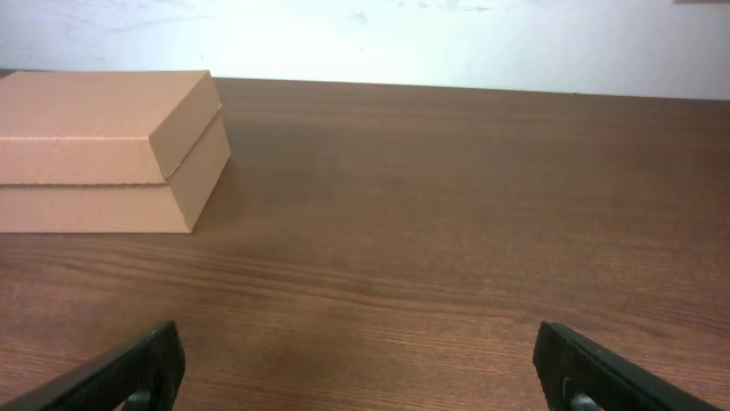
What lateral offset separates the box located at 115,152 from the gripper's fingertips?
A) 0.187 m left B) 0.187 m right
A

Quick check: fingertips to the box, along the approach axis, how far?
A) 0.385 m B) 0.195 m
B

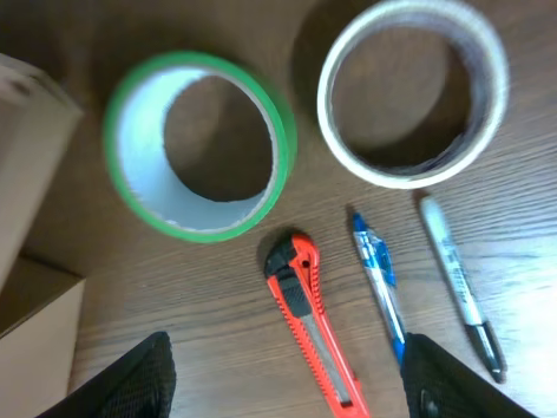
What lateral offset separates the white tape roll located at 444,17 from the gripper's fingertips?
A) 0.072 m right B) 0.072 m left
A

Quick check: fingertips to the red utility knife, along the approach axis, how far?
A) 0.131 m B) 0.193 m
A

